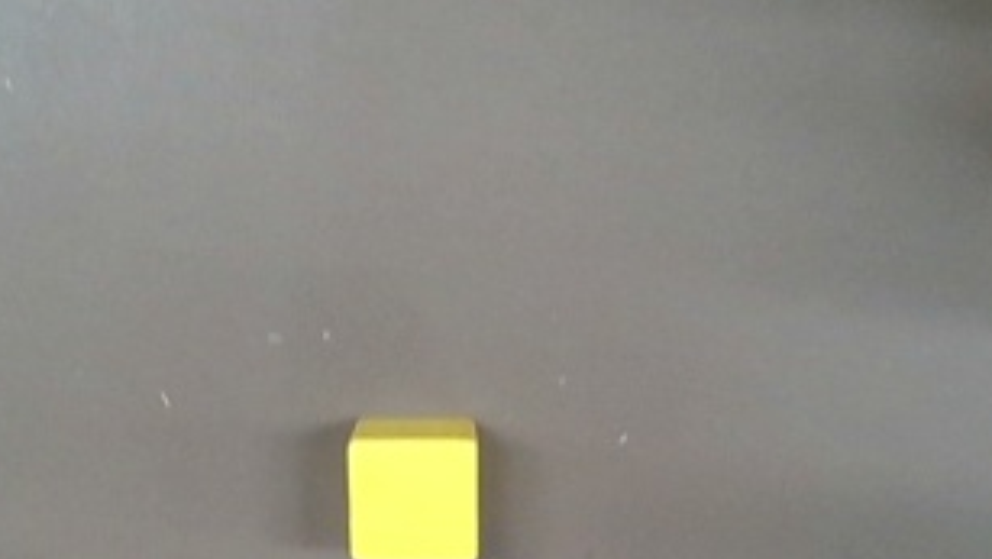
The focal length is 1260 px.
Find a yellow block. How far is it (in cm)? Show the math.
Position in the image: (415, 515)
Edges: (350, 492), (476, 492)
Size in the image = 476 − 350 = 126 px
True size ≈ 4.9 cm
Depth = focal length × true size / size in the image = 1260 × 4.9 / 126 = 49.0 cm
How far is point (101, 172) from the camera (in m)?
0.514
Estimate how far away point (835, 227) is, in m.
0.501
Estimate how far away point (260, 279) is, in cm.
51.8
